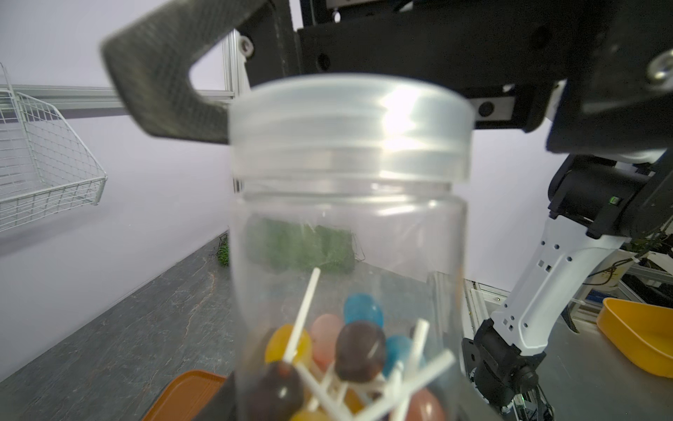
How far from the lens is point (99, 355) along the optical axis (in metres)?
0.416

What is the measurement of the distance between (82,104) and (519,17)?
23.34 inches

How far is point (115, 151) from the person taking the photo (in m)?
0.476

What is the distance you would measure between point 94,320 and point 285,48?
0.658 meters

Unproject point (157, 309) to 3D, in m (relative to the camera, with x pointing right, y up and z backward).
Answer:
(-0.392, -0.205, -0.509)

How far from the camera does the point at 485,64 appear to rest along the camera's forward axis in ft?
0.255

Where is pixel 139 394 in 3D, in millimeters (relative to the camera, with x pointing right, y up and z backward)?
(-316, -277, -373)

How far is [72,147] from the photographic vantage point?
387mm

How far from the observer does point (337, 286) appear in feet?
0.336

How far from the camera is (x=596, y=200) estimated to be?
0.855 feet

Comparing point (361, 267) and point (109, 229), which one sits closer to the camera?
point (361, 267)

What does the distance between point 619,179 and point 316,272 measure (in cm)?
35.2

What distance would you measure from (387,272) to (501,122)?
7.7cm

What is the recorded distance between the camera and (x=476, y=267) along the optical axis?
700 millimetres

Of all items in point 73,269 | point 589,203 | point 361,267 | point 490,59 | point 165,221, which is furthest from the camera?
point 165,221

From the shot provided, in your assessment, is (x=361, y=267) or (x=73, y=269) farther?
(x=73, y=269)

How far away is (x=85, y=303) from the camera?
47.4cm
